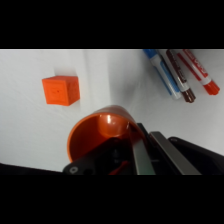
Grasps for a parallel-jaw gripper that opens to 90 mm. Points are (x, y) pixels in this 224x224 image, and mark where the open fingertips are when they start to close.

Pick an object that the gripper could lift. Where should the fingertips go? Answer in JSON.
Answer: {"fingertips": [[60, 70], [67, 106]]}

